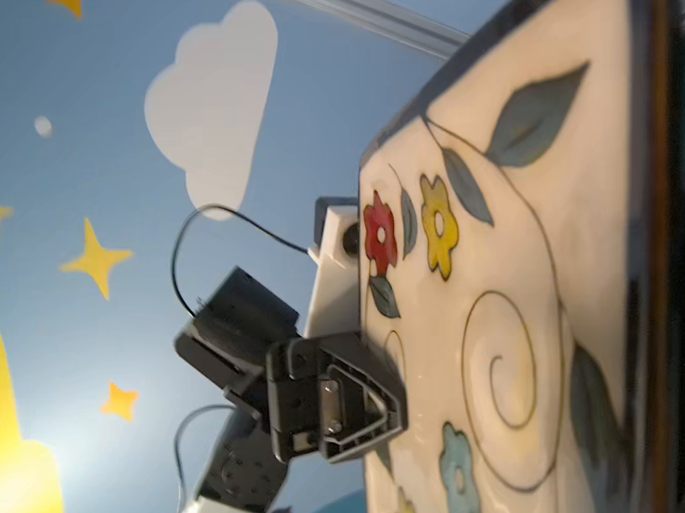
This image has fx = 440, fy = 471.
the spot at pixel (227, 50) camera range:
73.5 cm
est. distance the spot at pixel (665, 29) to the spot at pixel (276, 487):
38.0 cm
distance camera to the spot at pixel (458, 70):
12.0 cm
